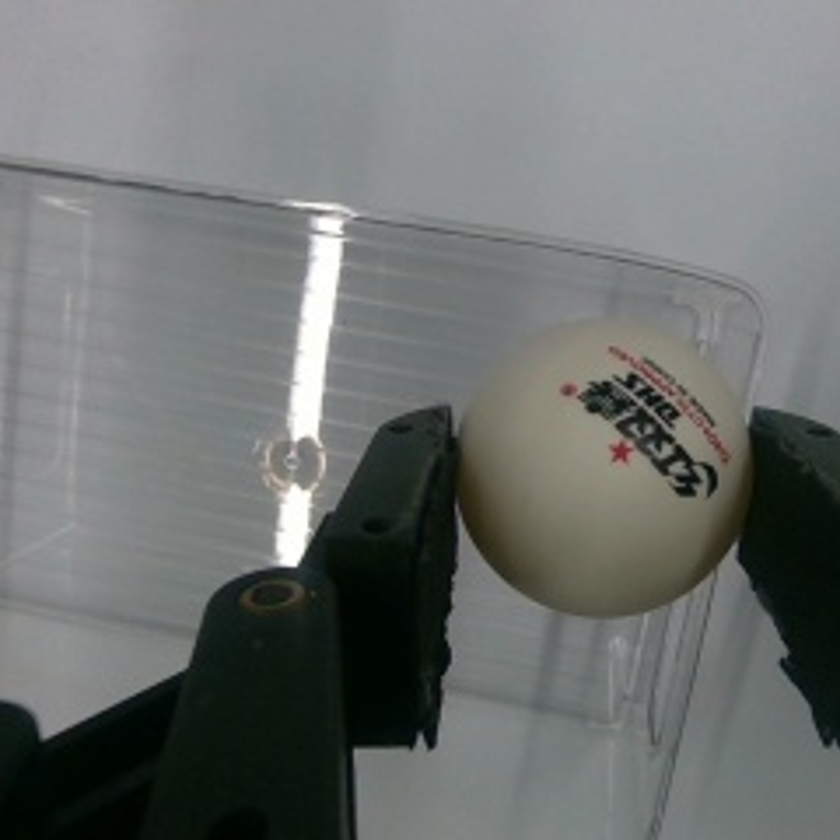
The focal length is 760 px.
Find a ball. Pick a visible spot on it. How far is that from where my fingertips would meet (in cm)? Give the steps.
Where the fingertips would meet: pixel (600, 470), depth ≈ 11.4 cm
Ball: pixel (603, 453), depth ≈ 8.2 cm
Forward = object depth - fingertip depth = 8.2 - 11.4 = -3.2 cm
Right of the fingertips ≈ -0.2 cm
Down from the fingertips ≈ -0.4 cm
Total distance = sqrt(forward^2 + right^2 + down^2) = sqrt((-3.2)^2 + (-0.2)^2 + (-0.4)^2) = 3.2 cm
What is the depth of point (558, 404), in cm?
8.5
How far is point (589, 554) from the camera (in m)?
0.083
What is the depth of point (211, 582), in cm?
28.1
